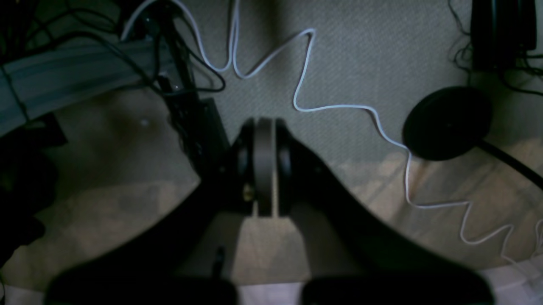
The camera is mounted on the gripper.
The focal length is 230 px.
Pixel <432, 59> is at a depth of 49 cm.
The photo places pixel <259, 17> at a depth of 46 cm.
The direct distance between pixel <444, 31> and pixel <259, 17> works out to 38 cm.
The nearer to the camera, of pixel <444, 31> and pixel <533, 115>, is pixel <444, 31>.
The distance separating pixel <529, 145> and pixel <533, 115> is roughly 9 cm.
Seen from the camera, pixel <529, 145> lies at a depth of 60 cm.
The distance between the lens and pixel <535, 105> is 55 cm.
